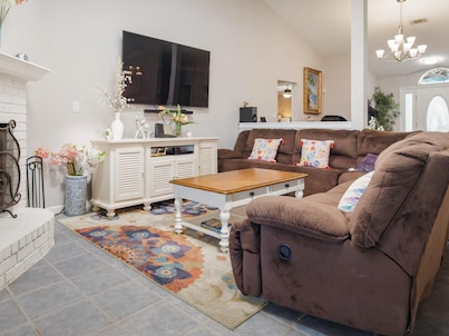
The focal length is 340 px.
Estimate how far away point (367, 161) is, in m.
3.84
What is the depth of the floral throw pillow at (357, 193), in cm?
177.7
